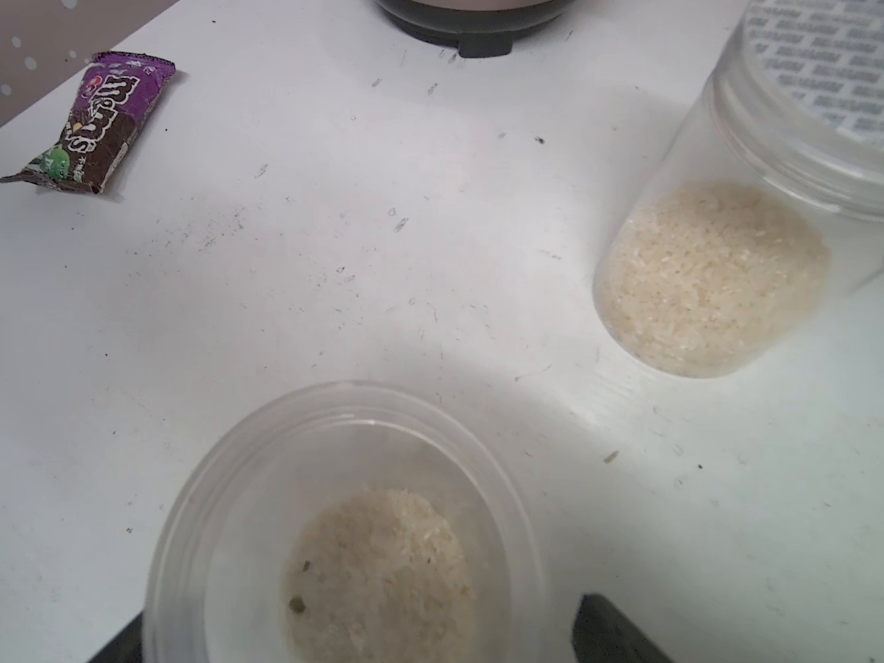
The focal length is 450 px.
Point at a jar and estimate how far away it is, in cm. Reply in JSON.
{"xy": [844, 143], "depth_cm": 11.4}
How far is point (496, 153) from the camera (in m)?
0.28
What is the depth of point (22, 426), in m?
0.22
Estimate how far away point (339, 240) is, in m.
0.26
